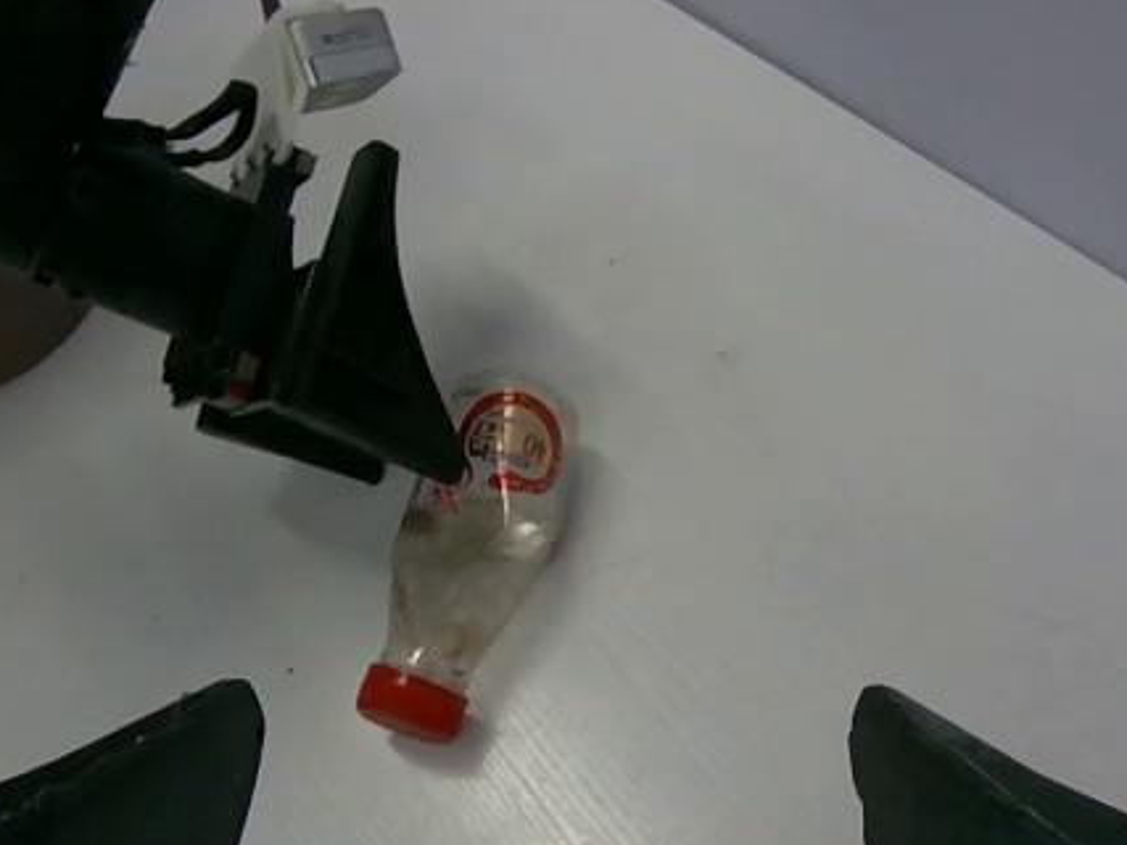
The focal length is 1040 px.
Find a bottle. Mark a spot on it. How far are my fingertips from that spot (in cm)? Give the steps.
Where the fingertips would meet: at (549, 709), depth ≈ 14.9 cm
Bottle: at (476, 542), depth ≈ 40.4 cm
Forward = object depth - fingertip depth = 40.4 - 14.9 = 25.5 cm
Right of the fingertips ≈ -3.9 cm
Down from the fingertips ≈ -3.2 cm
Distance = sqrt(forward^2 + right^2 + down^2) = sqrt(25.5^2 + (-3.9)^2 + (-3.2)^2) = 26.0 cm
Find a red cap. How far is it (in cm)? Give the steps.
Position in the image: (405, 703)
Opposite edges: (361, 688), (463, 724)
Size in the image = sqrt((463 - 361)^2 + (724 - 688)^2) = 108 px
Physical size ≈ 4.0 cm
Depth = focal length * physical size / size in the image = 1040 * 4.0 / 108 = 38.5 cm
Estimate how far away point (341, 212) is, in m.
0.350
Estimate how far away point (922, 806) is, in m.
0.117
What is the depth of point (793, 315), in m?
0.468
